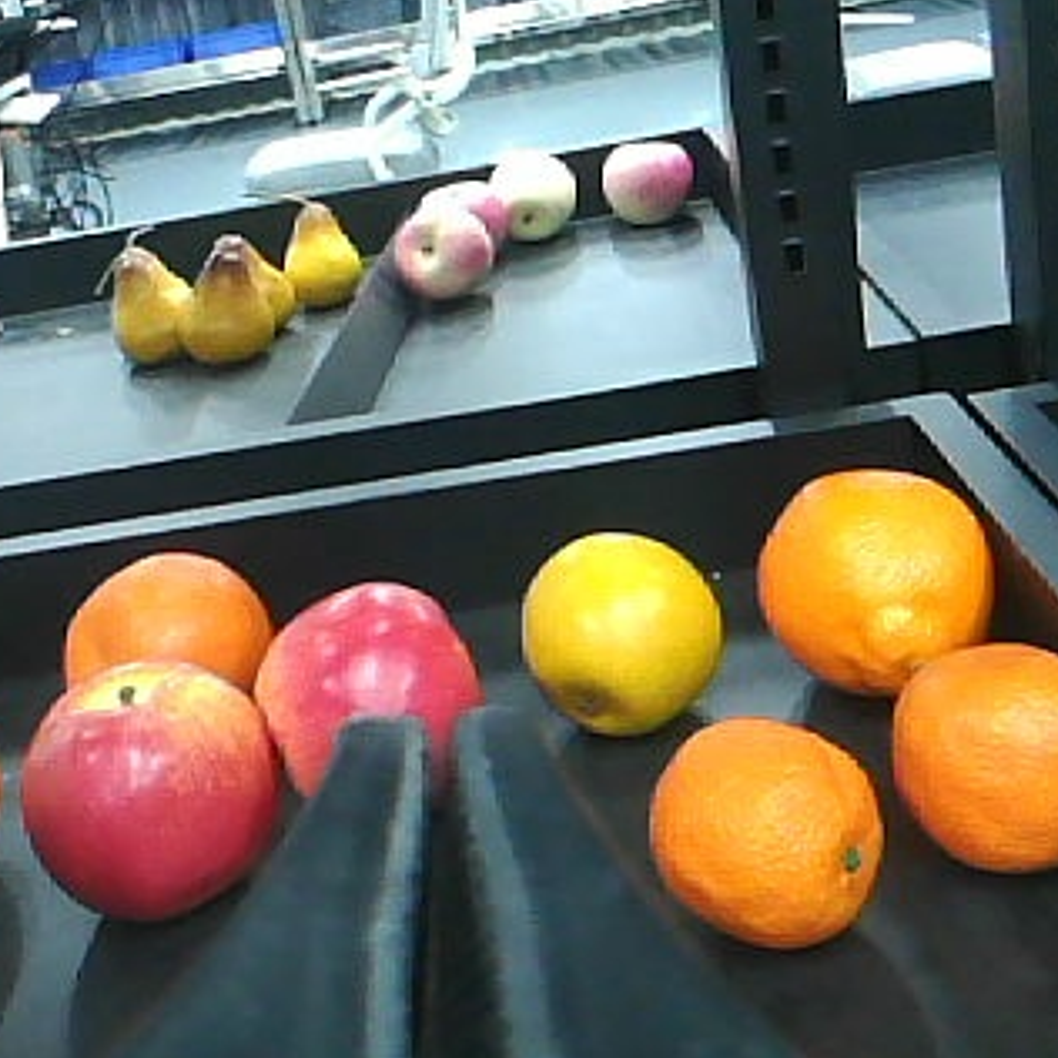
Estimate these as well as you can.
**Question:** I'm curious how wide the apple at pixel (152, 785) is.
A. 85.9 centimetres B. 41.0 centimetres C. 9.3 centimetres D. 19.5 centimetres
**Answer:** C

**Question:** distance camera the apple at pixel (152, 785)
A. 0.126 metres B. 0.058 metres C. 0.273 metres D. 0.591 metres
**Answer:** D

